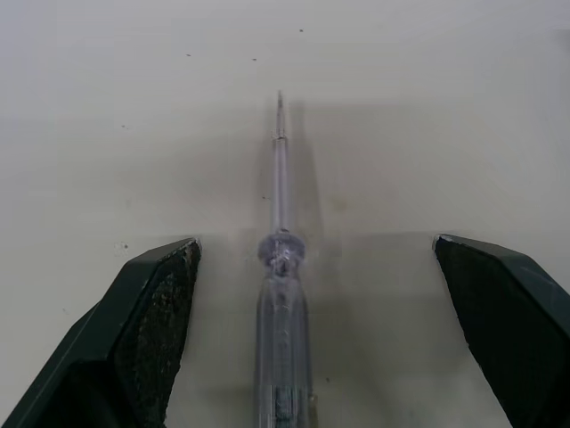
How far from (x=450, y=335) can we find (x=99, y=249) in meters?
0.104

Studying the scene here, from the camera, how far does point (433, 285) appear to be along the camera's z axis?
100mm

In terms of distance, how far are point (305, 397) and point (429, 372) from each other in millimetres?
35

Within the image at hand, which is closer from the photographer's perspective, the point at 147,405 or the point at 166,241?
the point at 147,405

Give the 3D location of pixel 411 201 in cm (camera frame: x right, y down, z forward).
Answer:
(4.0, -0.5, 11.2)

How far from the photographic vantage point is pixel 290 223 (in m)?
0.108

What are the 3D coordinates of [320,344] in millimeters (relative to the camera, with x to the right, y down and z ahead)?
(9, 34, 92)

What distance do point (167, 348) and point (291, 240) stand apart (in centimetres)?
4.4

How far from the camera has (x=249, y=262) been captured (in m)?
0.103

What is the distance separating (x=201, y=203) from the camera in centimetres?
11.2

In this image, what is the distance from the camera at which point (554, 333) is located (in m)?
0.060

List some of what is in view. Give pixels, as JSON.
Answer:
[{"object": "clear screwdriver", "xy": [280, 294]}]

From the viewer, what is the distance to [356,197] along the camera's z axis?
113mm

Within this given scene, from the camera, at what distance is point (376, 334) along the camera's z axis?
0.307 ft

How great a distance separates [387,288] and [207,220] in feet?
0.190

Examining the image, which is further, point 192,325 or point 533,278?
point 192,325

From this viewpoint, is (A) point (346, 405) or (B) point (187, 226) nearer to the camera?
(A) point (346, 405)

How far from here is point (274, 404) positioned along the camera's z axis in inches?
2.95
